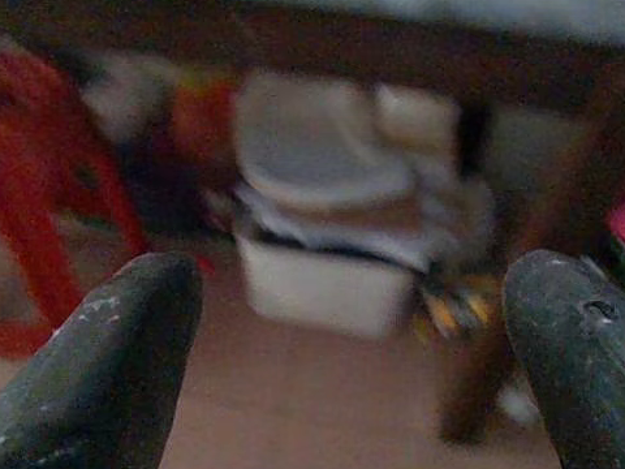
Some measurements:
Depth to the spot at (306, 455), please. Report lengths in centimeters. around 77.2 centimetres
At what distance from the camera does the spot at (457, 304) appear? Report lengths in centimeters. around 94.6 centimetres
How distant is the spot at (481, 28) from the spot at (31, 133)? Report lengths in centimeters. around 48.9 centimetres
how far between the spot at (457, 304) and the spot at (136, 335)
Report lengths in centimeters. around 92.8 centimetres
Ranking the spot at (464, 302) and the spot at (18, 386) by distance from the camera, which comes out farther? the spot at (464, 302)
Distance of the spot at (31, 133) from the lens? Report lengths in centimeters. around 60.0 centimetres
Looking at this photo, is the spot at (136, 335) farther from the camera than the spot at (481, 28)? no
Estimate the real-world distance between the spot at (464, 302) and the spot at (306, 455). Report lengths in centimeters. around 38.8 centimetres
